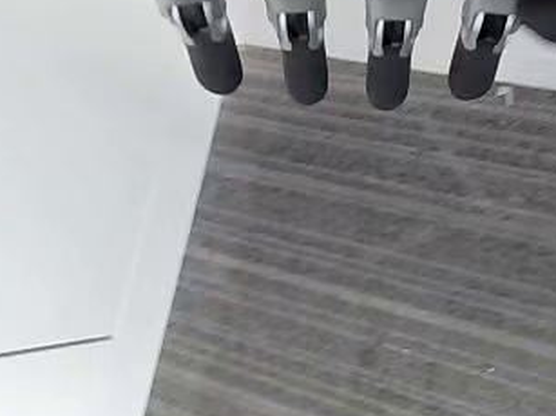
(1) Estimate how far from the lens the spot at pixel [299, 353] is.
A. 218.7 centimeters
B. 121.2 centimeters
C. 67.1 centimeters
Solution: C
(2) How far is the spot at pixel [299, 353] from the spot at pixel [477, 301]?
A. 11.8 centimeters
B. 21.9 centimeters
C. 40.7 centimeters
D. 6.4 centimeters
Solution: B
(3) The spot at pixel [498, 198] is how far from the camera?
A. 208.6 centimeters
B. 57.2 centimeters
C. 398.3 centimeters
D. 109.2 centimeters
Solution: B
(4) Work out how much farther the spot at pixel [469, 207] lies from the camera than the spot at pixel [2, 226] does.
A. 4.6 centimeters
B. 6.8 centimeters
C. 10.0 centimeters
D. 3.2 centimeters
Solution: C
